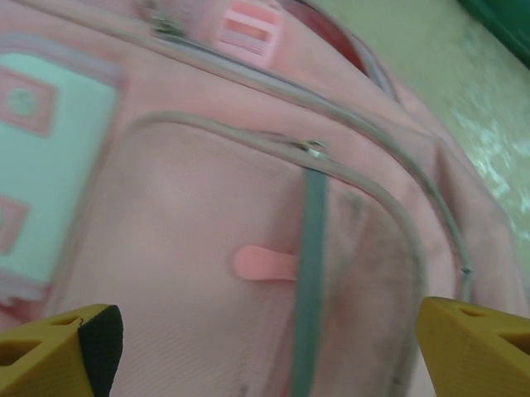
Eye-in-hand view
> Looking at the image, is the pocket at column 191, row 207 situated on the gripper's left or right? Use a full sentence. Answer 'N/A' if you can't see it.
With the gripper as reference, the pocket at column 191, row 207 sits to the left.
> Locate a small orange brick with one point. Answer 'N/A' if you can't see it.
N/A
